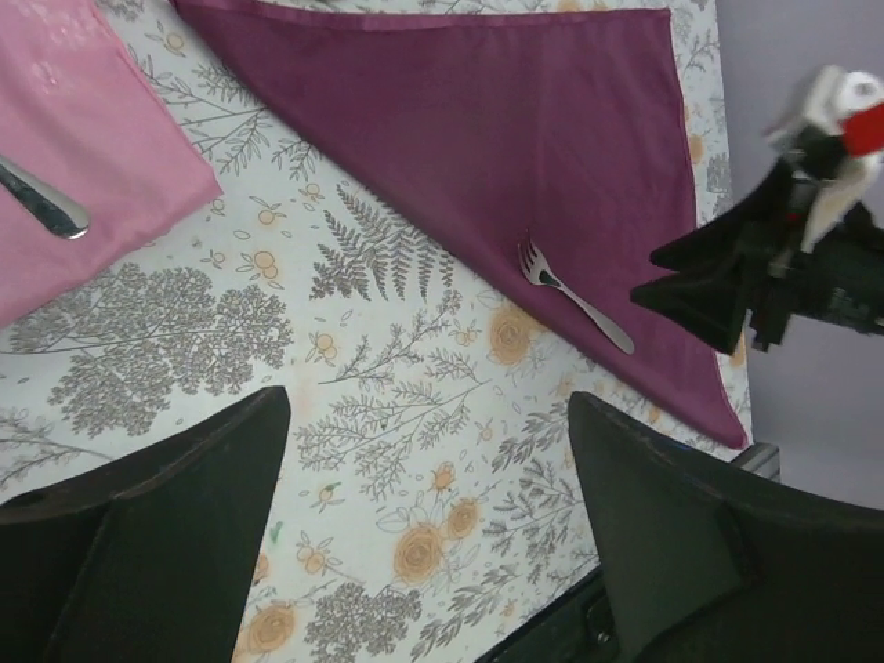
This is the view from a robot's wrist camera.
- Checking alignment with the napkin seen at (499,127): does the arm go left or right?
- That's right.
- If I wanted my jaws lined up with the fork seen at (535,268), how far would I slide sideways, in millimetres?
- Should be 81 millimetres to the right.
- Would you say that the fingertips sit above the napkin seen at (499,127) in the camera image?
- Nope.
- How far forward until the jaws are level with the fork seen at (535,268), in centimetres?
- 23.0 centimetres forward.
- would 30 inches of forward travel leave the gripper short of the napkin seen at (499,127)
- nope
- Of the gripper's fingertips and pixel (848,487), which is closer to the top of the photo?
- The gripper's fingertips are closer to the top edge than pixel (848,487).
